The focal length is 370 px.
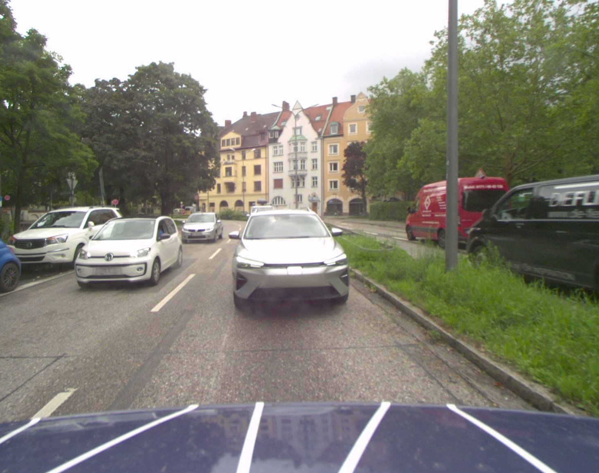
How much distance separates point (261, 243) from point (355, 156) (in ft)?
188

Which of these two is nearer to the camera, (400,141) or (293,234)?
(293,234)

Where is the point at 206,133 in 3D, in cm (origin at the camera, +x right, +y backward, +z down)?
(-972, -3690, -1060)

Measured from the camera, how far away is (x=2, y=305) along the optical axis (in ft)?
21.6

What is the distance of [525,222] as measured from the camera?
7.02 m

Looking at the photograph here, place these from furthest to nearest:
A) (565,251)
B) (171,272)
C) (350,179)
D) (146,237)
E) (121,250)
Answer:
(350,179) → (171,272) → (146,237) → (121,250) → (565,251)

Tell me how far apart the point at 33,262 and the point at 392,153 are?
32.4 m

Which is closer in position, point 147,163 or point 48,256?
point 48,256

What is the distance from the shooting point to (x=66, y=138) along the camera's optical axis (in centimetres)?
1831

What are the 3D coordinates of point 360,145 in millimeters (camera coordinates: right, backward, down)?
(9969, -64835, -15698)

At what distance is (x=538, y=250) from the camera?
6.63 m

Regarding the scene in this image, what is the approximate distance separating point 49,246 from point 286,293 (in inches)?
308

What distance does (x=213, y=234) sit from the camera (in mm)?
17605

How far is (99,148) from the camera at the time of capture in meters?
28.4

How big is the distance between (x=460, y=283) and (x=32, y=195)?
47358 mm

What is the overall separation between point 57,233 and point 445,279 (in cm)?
1000

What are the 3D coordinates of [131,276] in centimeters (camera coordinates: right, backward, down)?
(-330, -697, 78)

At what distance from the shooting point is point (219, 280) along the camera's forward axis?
8.78 metres

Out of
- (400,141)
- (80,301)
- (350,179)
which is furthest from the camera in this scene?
(350,179)

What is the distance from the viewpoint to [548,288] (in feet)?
21.3

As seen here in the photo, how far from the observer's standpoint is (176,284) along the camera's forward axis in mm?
8388

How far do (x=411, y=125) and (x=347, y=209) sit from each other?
39664mm

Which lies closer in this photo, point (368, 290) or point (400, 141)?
point (368, 290)
